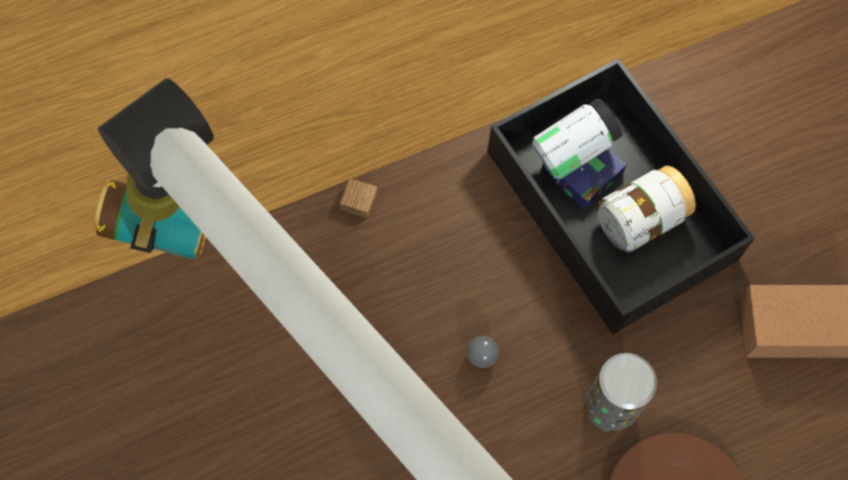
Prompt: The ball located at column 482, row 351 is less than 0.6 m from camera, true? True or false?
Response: false

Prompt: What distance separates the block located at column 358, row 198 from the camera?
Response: I'd say 1.55 m.

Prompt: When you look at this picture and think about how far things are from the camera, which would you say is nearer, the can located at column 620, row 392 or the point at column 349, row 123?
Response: The can located at column 620, row 392, it seems.

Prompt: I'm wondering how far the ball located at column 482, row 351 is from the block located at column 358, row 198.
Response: 0.26 m

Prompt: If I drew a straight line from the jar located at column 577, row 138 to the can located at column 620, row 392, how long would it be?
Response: I'd say 0.34 m.

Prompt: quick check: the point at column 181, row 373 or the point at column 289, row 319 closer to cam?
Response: The point at column 289, row 319.

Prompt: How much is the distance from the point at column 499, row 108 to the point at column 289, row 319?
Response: 1.49 m or so.

